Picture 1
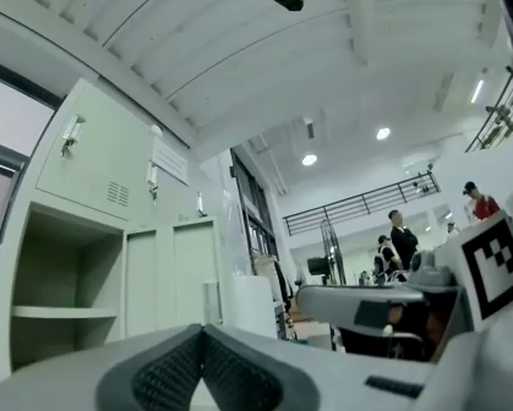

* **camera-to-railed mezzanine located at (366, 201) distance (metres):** 6.32
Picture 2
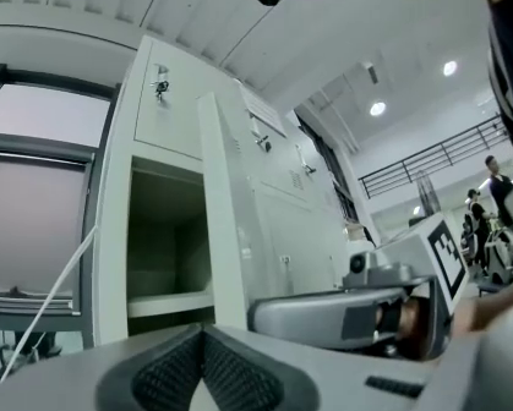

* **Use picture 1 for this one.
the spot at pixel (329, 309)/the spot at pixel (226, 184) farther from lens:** spot at pixel (226, 184)
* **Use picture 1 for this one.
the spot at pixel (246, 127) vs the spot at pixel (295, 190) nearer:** spot at pixel (246, 127)
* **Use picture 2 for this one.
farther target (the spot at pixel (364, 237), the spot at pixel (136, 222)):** spot at pixel (364, 237)
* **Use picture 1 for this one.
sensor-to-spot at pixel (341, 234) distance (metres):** 6.26
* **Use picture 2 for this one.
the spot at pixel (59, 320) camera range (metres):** 0.37
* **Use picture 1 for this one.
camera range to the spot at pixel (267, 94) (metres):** 1.74
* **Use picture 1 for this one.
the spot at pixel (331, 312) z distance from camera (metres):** 0.13
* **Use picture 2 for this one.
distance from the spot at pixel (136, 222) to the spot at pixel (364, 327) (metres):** 0.63
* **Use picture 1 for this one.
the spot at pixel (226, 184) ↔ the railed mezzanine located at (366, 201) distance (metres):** 5.59
